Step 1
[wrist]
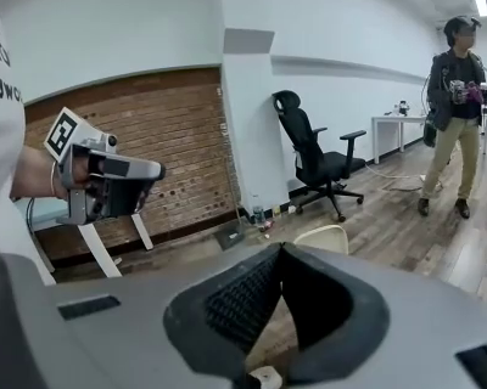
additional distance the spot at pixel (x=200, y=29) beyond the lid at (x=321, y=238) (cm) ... 58.5
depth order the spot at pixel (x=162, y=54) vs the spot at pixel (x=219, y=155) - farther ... spot at pixel (x=219, y=155)
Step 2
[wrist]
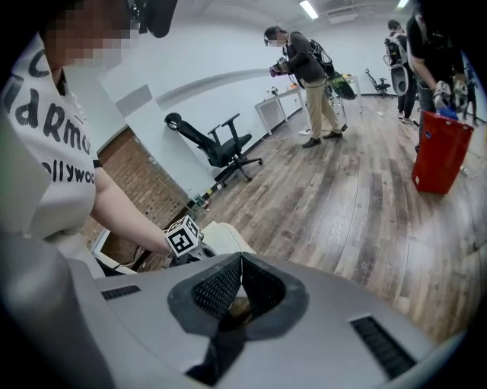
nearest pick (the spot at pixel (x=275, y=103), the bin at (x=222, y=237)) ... bin at (x=222, y=237)
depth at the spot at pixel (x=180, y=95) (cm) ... 119.4
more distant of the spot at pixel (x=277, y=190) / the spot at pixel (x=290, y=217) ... spot at pixel (x=277, y=190)
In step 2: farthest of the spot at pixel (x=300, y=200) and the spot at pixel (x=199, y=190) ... spot at pixel (x=199, y=190)
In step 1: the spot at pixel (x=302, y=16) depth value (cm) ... 122.9
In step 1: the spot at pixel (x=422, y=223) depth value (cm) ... 107.9
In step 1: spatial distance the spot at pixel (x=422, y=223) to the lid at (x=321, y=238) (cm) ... 131.5
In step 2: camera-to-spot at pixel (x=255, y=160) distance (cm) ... 157.5
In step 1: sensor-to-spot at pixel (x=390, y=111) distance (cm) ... 219.0
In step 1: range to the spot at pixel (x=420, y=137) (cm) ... 281.5
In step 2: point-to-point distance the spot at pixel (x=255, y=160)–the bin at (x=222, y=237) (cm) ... 132.8
